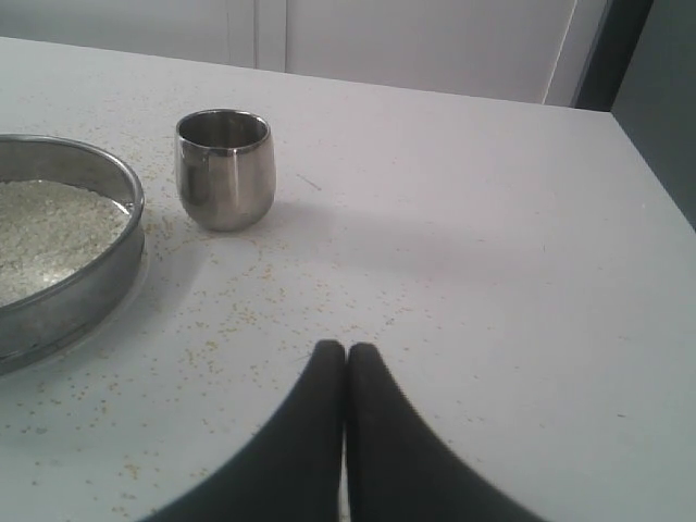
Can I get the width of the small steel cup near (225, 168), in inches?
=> Looks like 2.8 in.
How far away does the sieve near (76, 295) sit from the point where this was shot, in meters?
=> 0.299 m, roughly.
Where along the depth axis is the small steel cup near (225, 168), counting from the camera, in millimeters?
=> 369 mm or so.
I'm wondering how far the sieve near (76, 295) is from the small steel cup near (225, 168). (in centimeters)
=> Best guess: 12.5 cm.
